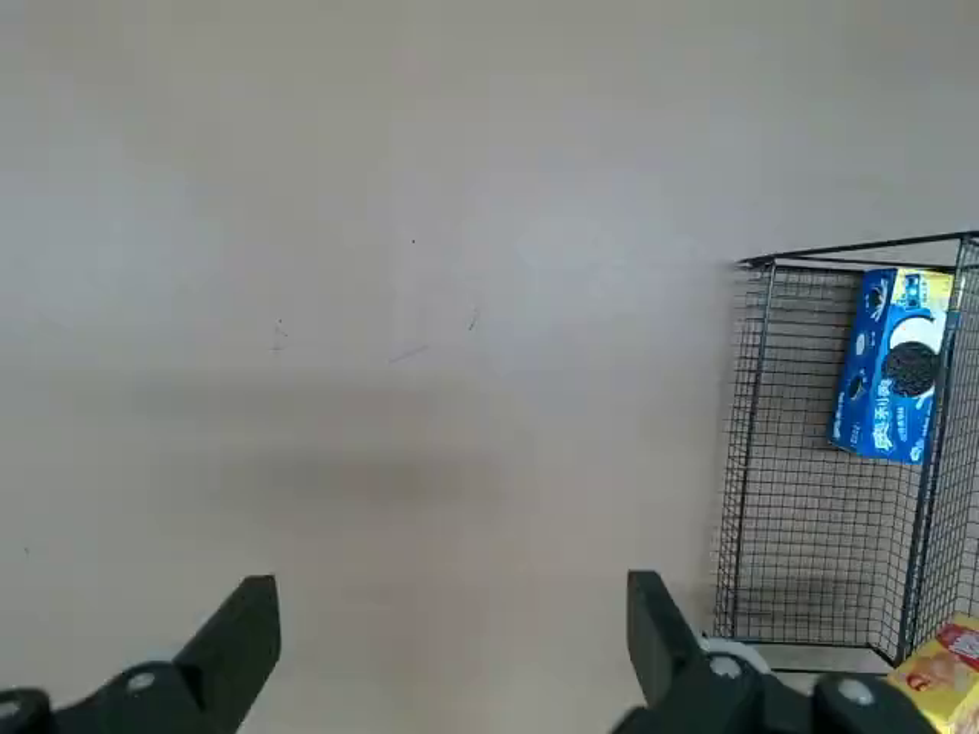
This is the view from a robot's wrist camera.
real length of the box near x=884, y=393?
It measures roughly 17.1cm.
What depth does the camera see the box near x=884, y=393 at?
53.4cm from the camera.
